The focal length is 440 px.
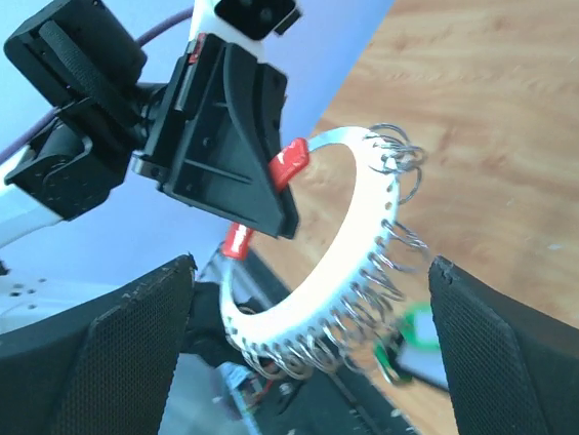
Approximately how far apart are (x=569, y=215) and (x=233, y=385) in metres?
0.50

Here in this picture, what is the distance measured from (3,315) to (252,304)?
327 millimetres

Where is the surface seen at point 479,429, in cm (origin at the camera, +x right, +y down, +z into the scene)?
(4.4, 4.9, 9.9)

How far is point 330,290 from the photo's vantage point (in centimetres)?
20.5

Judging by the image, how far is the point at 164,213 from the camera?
0.83m

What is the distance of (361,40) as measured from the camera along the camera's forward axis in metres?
0.86

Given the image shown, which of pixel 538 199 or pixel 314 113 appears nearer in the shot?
pixel 538 199

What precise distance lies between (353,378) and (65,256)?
0.54 metres

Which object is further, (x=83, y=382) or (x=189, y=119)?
(x=189, y=119)

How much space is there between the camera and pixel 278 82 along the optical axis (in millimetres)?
290

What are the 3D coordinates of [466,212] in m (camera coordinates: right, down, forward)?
(0.195, -0.005, 0.467)

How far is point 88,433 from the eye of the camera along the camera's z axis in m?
0.09

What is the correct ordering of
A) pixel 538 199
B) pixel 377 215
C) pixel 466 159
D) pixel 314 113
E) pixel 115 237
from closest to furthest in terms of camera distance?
pixel 377 215 < pixel 538 199 < pixel 466 159 < pixel 115 237 < pixel 314 113

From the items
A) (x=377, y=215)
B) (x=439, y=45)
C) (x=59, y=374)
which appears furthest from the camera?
(x=439, y=45)

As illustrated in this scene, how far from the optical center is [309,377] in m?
0.54

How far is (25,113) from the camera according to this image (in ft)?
2.25

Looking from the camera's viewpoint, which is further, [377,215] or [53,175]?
[53,175]

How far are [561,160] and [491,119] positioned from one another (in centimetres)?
11.2

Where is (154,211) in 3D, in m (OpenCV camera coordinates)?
(-0.241, -0.011, 0.817)

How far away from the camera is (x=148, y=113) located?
0.31m

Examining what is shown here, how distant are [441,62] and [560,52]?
18.2 cm

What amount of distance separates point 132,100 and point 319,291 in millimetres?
202

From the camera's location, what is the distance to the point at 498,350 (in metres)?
0.09
